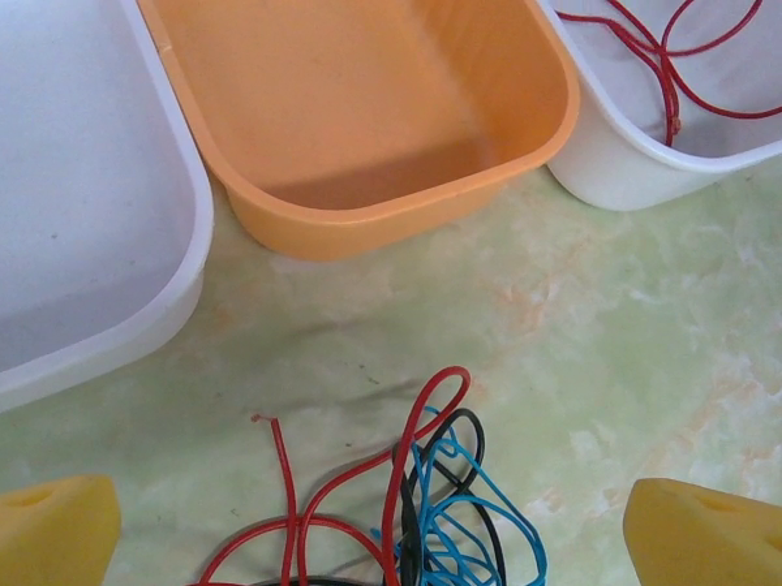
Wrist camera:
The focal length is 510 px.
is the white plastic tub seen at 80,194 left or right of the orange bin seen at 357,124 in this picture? left
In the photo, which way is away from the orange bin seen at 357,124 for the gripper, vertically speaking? down
